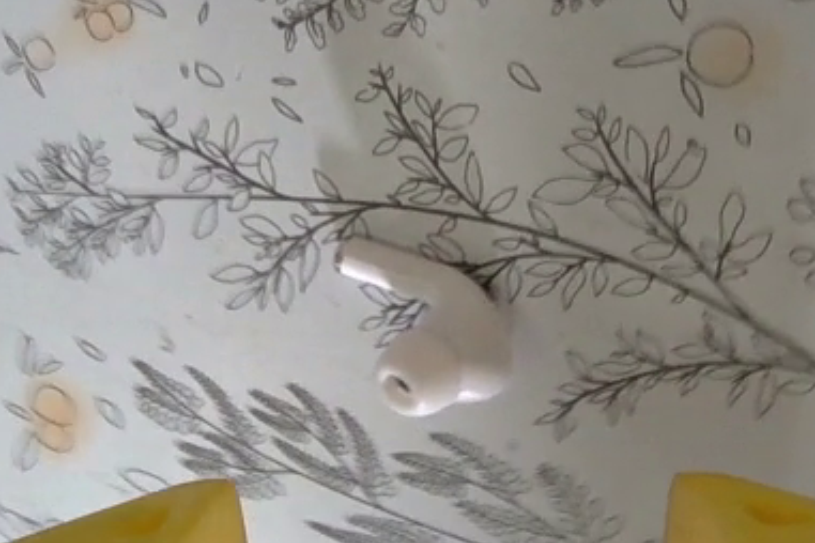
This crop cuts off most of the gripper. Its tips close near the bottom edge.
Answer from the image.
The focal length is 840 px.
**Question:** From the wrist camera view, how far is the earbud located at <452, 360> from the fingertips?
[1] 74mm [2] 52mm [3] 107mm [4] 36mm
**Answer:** [4]

